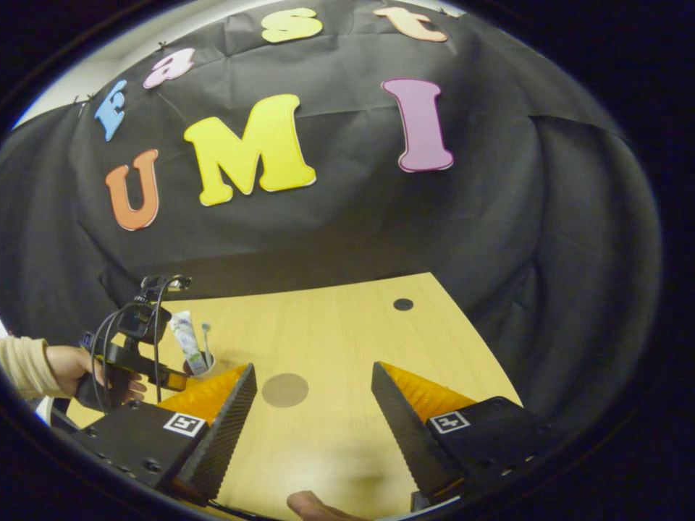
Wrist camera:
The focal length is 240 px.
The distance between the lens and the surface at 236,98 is 46.6 centimeters.
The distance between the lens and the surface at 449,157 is 55.4 centimeters.
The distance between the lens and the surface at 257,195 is 60.9 centimeters.
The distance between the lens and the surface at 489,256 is 70.0 centimeters.
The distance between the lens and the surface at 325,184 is 59.3 centimeters.
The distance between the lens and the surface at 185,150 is 53.3 centimeters.
